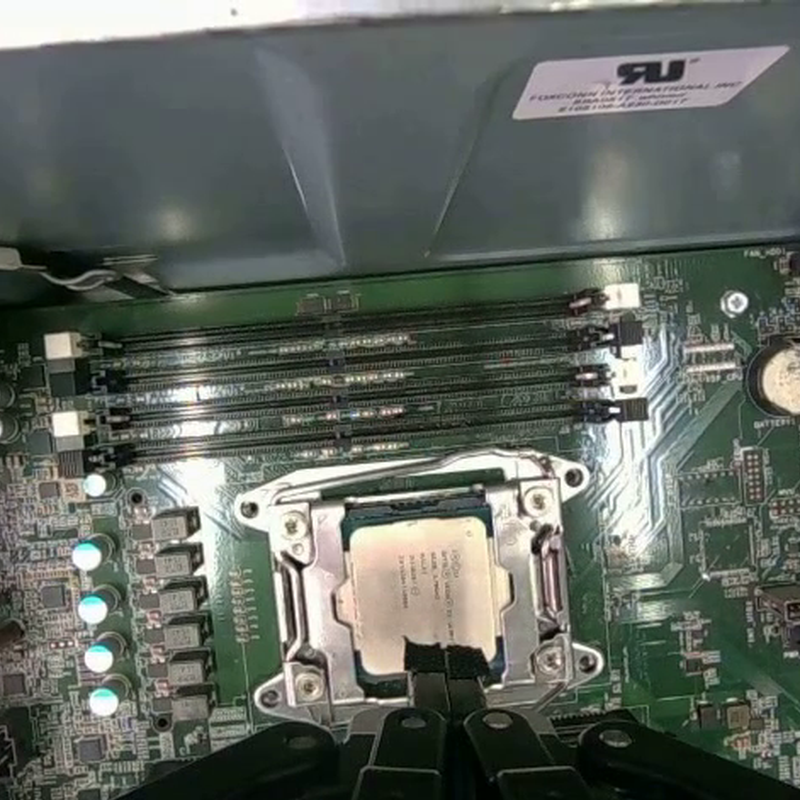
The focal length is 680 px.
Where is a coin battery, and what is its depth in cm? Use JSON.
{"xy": [790, 379], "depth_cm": 19.5}
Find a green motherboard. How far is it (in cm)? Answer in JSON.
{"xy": [710, 512], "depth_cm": 20.2}
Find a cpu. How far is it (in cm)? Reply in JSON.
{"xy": [422, 576], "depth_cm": 19.1}
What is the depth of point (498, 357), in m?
0.195
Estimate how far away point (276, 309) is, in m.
0.193
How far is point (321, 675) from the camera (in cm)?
19.3
